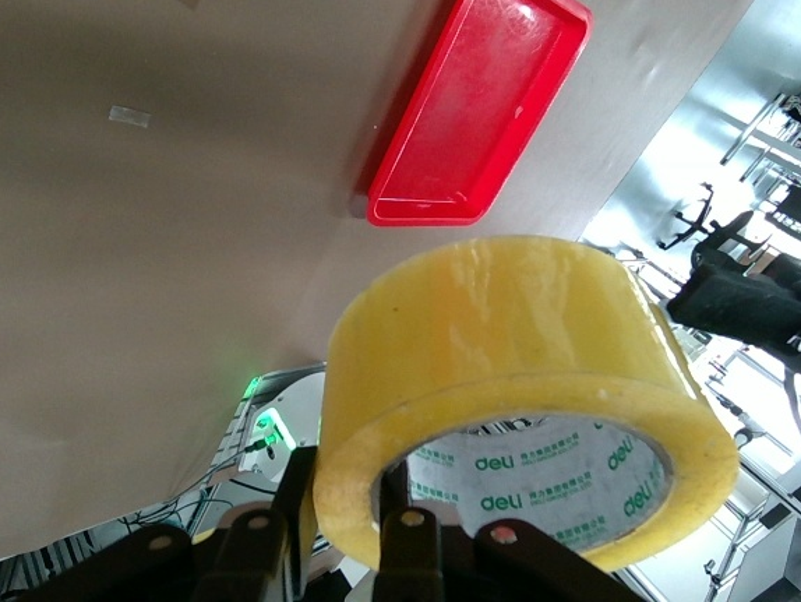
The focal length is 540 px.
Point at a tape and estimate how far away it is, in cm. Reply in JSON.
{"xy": [514, 365], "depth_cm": 11.1}
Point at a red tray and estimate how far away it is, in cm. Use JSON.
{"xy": [514, 35], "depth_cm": 67.9}
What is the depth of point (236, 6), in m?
0.44
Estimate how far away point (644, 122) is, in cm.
111.4
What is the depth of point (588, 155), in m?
1.05
